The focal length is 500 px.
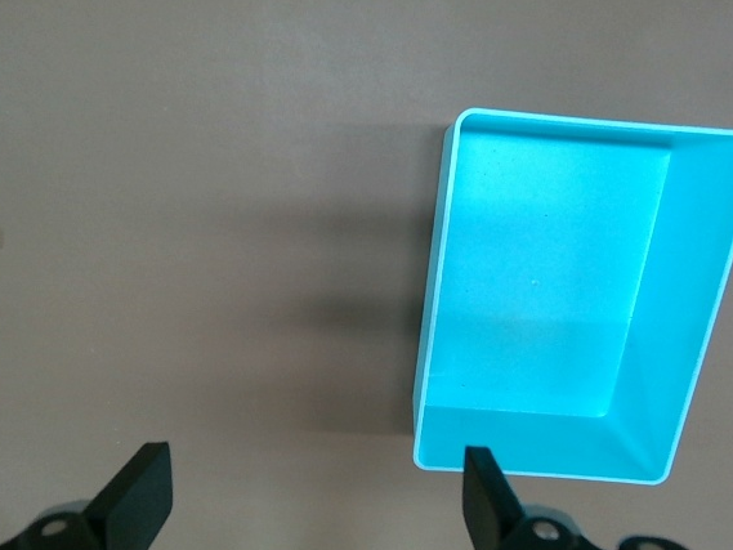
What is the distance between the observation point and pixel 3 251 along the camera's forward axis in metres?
0.503

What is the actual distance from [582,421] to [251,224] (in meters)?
0.418

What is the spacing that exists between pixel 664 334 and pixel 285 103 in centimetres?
42.7

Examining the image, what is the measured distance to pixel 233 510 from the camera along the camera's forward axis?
1.929 ft

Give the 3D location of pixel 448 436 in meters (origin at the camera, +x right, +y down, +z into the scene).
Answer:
(0.084, 0.164, 0.507)

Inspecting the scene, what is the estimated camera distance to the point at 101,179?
0.487 m

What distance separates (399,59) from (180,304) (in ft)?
1.081

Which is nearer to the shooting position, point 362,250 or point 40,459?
point 362,250

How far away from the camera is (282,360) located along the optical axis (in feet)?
1.771

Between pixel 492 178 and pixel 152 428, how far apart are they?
1.511ft

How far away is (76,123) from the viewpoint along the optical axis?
472 millimetres

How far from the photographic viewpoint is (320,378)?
54.6 centimetres

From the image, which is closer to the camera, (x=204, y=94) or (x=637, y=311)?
(x=204, y=94)

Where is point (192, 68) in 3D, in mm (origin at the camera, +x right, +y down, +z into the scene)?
(-163, -193, 462)

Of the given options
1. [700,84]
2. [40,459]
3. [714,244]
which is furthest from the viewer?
[40,459]

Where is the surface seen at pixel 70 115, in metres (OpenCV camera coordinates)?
(-0.286, -0.154, 0.470)

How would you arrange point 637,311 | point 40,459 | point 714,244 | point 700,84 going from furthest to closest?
point 40,459 > point 637,311 > point 700,84 > point 714,244

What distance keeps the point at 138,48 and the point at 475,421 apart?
502 millimetres

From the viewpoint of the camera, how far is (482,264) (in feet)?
1.698

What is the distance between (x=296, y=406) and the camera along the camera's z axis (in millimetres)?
554

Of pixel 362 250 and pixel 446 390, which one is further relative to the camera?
pixel 446 390

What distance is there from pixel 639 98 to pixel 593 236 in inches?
5.38

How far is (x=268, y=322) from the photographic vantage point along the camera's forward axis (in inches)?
20.81
